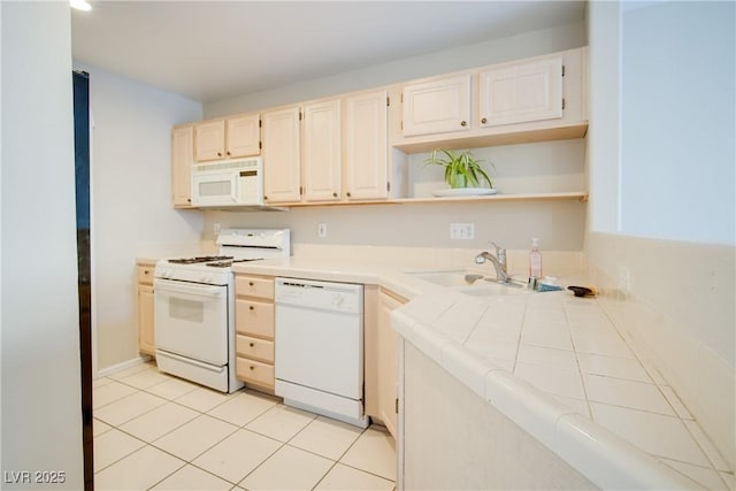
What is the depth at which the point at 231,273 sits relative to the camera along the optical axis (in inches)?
92.5

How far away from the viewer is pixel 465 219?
2318 mm

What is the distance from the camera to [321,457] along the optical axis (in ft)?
5.58

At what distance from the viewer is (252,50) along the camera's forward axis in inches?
93.4

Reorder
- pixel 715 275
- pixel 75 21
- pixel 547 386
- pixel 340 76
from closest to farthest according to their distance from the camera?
1. pixel 715 275
2. pixel 547 386
3. pixel 75 21
4. pixel 340 76

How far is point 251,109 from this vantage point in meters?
3.12

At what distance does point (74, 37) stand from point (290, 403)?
2788mm

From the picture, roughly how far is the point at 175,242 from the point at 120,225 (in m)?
0.49

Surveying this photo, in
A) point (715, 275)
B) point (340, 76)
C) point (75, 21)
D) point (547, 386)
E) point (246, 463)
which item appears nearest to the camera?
point (715, 275)

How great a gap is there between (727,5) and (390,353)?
242 cm

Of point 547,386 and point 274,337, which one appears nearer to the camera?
point 547,386

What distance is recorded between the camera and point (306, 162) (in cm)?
251

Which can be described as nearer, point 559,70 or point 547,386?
point 547,386

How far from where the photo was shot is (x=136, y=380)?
259 centimetres

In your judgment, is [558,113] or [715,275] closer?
[715,275]

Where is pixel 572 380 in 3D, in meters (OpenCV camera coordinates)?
(0.36, 0.24, 0.59)

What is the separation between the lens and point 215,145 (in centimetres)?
288

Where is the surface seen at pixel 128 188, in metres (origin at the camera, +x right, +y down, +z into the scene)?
(-2.03, -0.49, 2.84)

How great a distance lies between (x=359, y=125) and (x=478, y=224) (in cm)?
106

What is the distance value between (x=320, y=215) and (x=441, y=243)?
105 cm

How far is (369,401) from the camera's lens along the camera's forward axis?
191cm

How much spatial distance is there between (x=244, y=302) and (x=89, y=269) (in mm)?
1518

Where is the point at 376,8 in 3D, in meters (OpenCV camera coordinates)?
(0.05, -1.36, 1.93)
